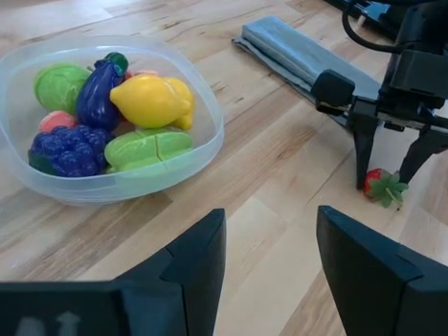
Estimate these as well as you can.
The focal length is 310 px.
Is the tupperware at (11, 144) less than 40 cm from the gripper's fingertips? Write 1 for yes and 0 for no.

1

